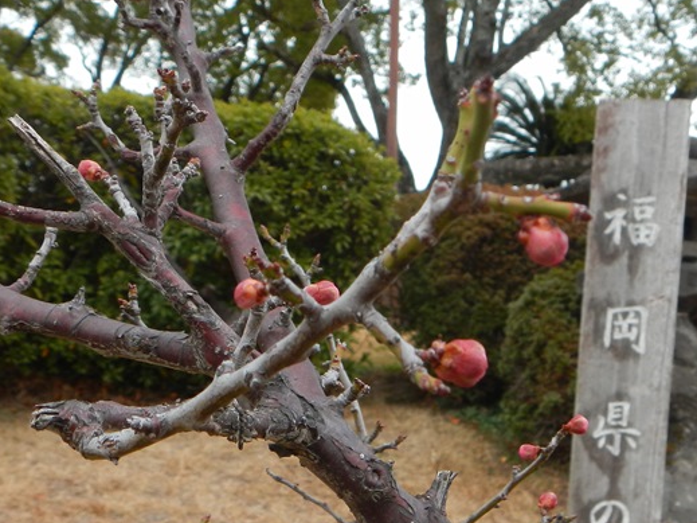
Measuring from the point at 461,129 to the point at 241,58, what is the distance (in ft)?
45.0

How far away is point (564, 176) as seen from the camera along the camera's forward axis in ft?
40.6

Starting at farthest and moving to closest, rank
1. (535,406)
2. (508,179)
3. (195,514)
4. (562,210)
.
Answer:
1. (508,179)
2. (535,406)
3. (195,514)
4. (562,210)

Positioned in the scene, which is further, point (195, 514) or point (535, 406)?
point (535, 406)

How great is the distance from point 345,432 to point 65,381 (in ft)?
19.7

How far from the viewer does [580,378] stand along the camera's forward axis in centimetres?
313

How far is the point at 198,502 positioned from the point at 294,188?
8.62ft

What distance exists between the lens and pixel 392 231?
7.20 metres

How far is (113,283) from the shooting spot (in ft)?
19.7

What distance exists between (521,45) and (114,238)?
11.9m

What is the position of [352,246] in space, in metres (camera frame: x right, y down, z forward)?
(0.04, -0.11, 6.66)

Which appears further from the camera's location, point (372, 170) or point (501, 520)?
point (372, 170)

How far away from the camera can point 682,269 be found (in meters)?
5.49

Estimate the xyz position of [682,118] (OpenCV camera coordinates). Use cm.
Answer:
(132, -56, 314)

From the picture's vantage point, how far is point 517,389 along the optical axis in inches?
232

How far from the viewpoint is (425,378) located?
17.5 inches

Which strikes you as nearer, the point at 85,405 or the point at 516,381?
the point at 85,405

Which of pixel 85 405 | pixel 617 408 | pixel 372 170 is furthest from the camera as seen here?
pixel 372 170

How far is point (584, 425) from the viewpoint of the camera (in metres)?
1.05

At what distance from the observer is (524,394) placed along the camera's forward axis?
5.80 meters

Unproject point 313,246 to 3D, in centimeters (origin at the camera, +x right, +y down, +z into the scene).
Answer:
(-28, -11, 674)

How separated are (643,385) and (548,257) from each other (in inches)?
110

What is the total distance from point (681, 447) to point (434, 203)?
5609 millimetres
